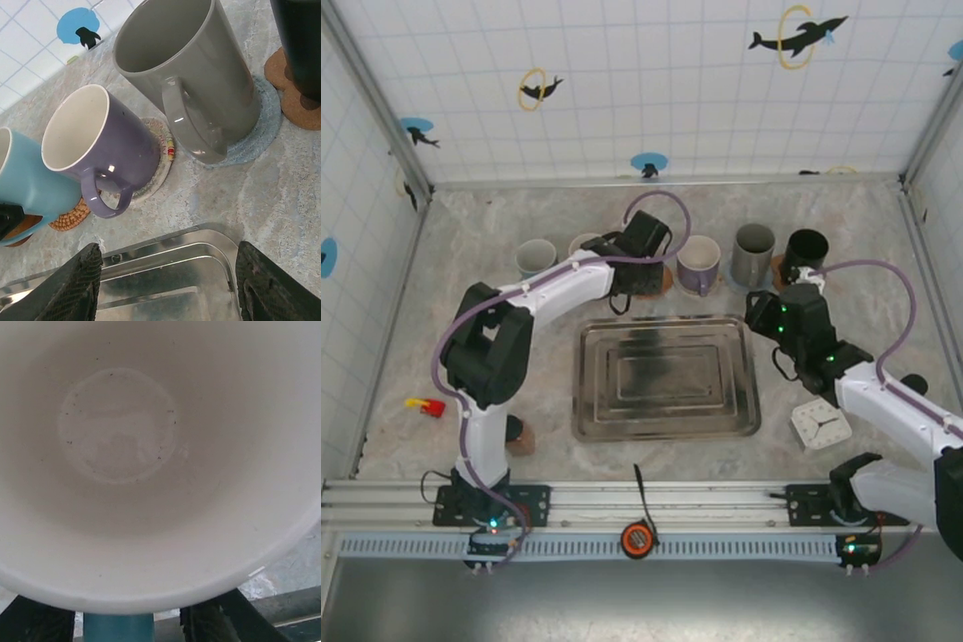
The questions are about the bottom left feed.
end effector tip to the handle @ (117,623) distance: 2 centimetres
